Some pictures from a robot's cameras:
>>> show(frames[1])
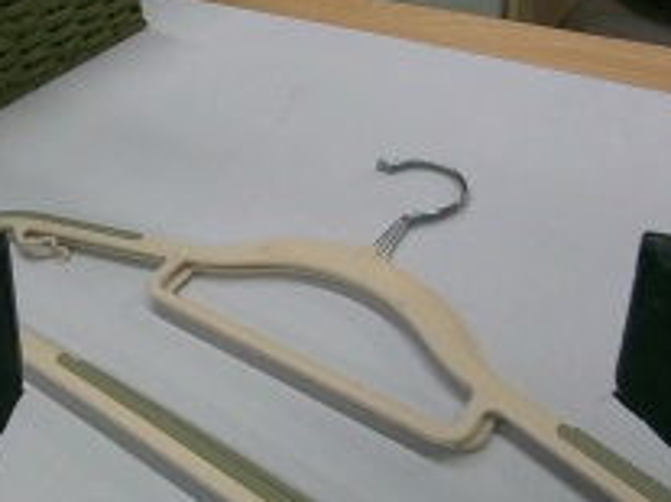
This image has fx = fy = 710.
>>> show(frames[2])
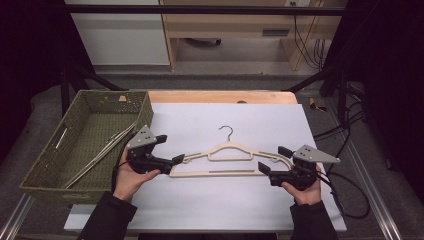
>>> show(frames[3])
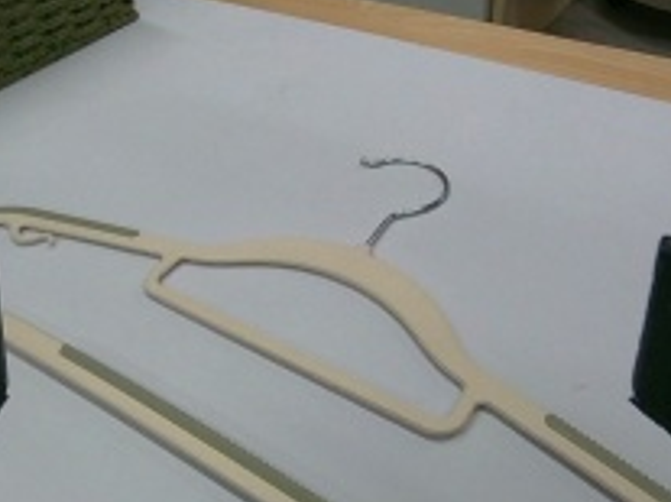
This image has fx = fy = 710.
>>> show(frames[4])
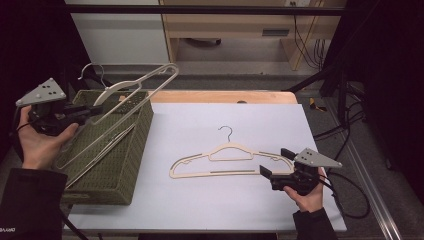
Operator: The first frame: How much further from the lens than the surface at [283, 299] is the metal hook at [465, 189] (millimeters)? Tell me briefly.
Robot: It's 48 millimeters farther away.
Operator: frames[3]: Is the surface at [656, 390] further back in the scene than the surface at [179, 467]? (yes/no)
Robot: no
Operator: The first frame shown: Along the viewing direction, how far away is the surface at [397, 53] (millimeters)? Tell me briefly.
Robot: That's 477 millimeters.
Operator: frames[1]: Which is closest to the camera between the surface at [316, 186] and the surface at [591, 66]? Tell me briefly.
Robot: The surface at [316, 186], it seems.
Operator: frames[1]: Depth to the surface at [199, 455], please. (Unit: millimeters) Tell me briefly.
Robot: Somewhere near 254 millimeters.
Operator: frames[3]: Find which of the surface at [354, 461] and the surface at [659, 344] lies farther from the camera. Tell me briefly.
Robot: The surface at [354, 461], by depth.
